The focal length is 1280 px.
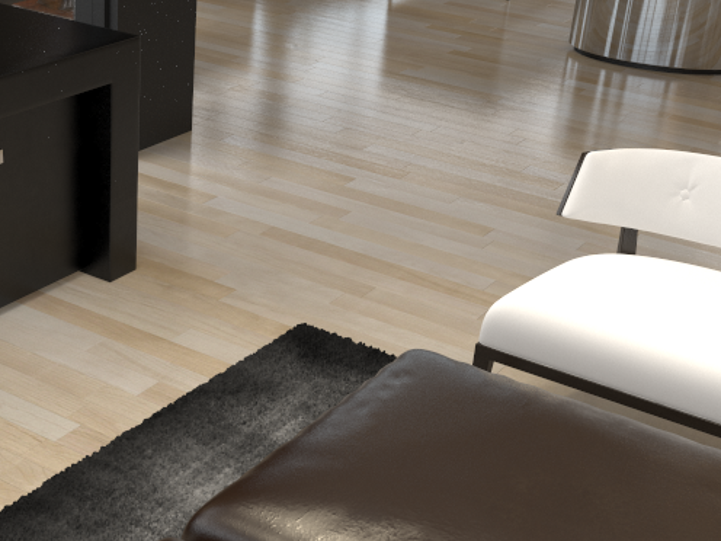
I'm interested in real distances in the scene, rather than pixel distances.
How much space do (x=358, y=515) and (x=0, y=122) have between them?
1802mm

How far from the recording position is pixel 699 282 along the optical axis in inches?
124

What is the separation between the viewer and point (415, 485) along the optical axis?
217cm

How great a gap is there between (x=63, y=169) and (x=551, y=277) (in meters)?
1.45

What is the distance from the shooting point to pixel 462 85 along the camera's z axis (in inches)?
244

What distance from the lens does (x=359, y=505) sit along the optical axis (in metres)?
2.11

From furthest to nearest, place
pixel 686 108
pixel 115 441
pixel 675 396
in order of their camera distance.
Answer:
pixel 686 108 > pixel 115 441 > pixel 675 396

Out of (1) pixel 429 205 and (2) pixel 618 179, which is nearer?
(2) pixel 618 179

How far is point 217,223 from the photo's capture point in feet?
14.4

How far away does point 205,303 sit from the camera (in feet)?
12.5

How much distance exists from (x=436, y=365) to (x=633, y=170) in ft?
3.19

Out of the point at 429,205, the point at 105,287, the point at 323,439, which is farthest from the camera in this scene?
the point at 429,205

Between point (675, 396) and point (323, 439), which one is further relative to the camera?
point (675, 396)

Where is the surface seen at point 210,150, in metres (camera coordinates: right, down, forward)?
(-0.59, -0.47, 5.06)

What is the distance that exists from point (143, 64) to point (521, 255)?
5.29 feet

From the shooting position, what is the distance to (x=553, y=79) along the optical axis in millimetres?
6405

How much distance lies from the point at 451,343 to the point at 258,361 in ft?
1.94

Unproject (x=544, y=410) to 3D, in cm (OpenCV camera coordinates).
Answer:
(34, 26, 246)

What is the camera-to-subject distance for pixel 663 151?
131 inches

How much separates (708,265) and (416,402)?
7.44 ft

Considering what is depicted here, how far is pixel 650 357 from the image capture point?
286 cm

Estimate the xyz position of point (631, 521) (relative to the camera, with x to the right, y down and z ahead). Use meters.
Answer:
(0.44, 0.41, 2.15)

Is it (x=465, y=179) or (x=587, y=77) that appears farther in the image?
(x=587, y=77)
